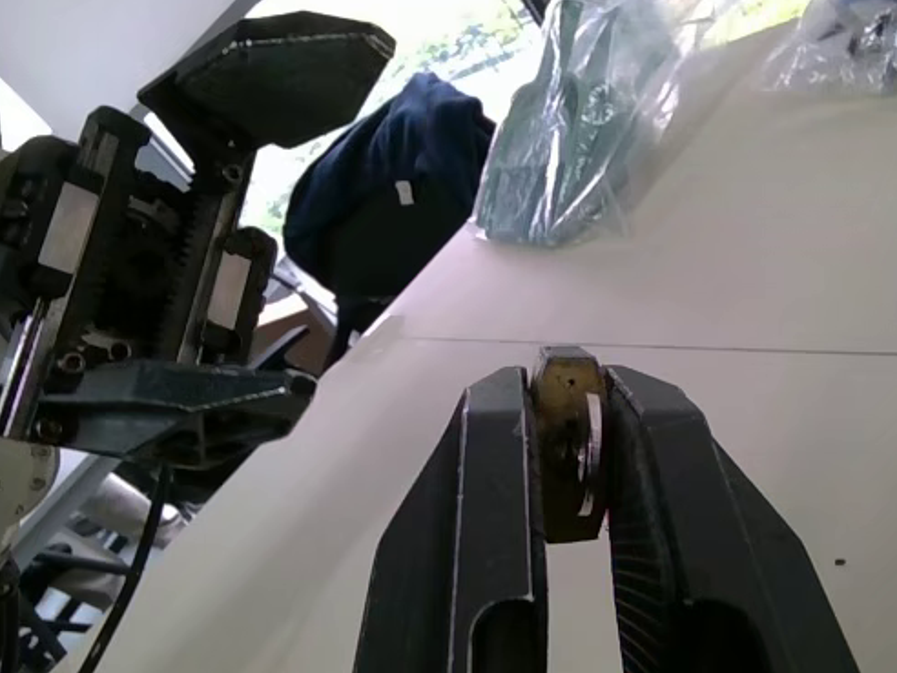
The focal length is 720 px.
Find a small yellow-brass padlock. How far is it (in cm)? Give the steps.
Pixel: (566, 436)
Endpoints: (568, 349), (568, 542)
Span in the image = 542 - 349 = 193 px
Actual span: about 2.5 cm
Distance = focal length * actual span / span in the image = 720 * 2.5 / 193 = 9.3 cm
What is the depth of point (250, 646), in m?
0.40
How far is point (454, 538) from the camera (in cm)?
6.4
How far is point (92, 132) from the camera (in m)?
0.16
